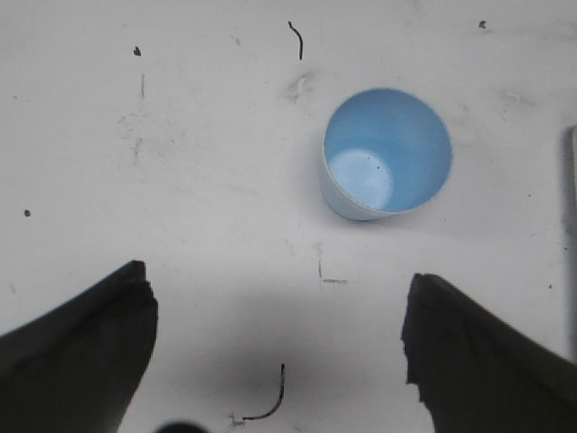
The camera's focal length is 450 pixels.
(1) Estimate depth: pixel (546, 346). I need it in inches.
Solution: About 12.6in.
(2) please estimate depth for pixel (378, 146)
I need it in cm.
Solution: That's 32.7cm.
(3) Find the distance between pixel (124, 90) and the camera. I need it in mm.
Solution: About 336mm.
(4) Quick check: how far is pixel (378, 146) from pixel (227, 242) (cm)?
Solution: I get 13.0cm.
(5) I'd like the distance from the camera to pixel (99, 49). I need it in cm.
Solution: Roughly 34.1cm.
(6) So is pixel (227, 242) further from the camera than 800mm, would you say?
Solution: nope
